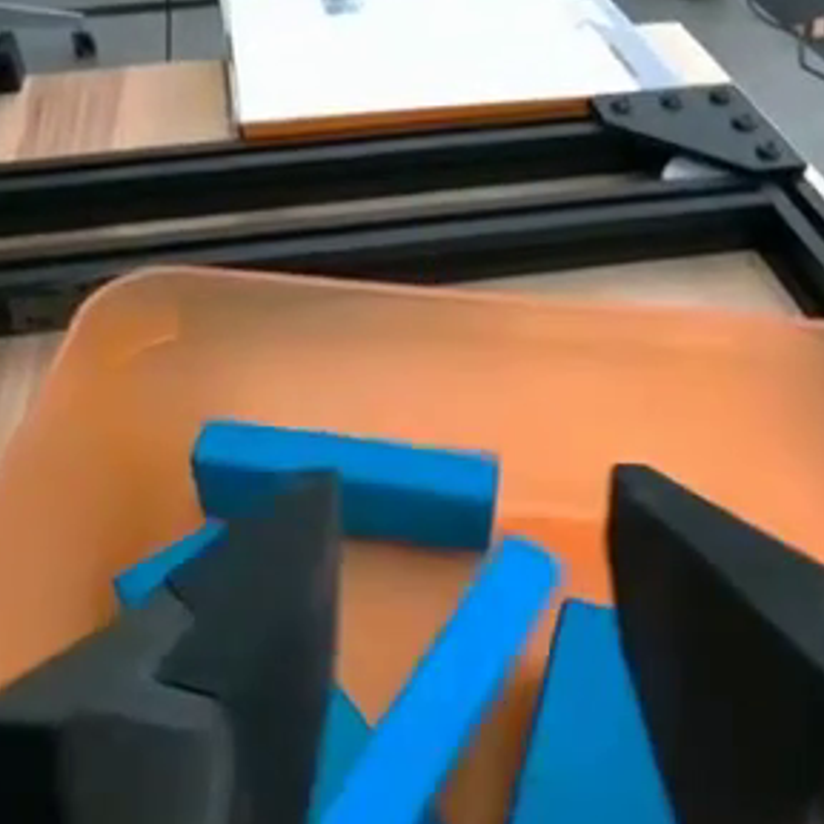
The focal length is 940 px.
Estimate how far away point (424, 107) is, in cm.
36.8
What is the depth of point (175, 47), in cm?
218.3
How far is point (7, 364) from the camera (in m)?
0.296
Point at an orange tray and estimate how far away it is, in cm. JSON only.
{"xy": [796, 416], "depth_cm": 22.3}
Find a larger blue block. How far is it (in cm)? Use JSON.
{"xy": [419, 490], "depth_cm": 22.1}
